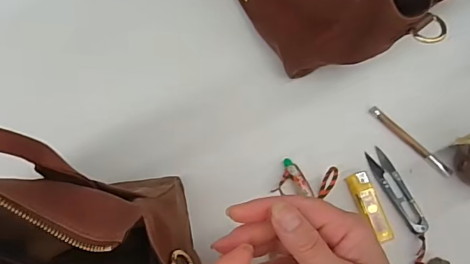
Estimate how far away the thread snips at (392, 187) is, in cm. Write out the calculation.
Edges: (366, 153), (423, 234)
Physical size ~ 10.6 cm
Apparent size = sqrt((423 - 366)**2 + (234 - 153)**2) = 99 px
Focal length ~ 440 px
Distance from the camera = focal length * physical size / apparent size = 440 * 10.6 / 99 = 47.1 cm
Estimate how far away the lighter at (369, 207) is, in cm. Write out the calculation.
Edges: (354, 173), (387, 242)
Physical size ~ 8.1 cm
Apparent size = sqrt((387 - 354)**2 + (242 - 173)**2) = 76 px
Distance from the camera = focal length * physical size / apparent size = 440 * 8.1 / 76 = 46.9 cm
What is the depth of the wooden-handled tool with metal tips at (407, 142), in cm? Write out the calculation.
Edges: (370, 108), (451, 175)
Physical size ~ 11.4 cm
Apparent size = sqrt((451 - 370)**2 + (175 - 108)**2) = 105 px
Distance from the camera = focal length * physical size / apparent size = 440 * 11.4 / 105 = 47.8 cm
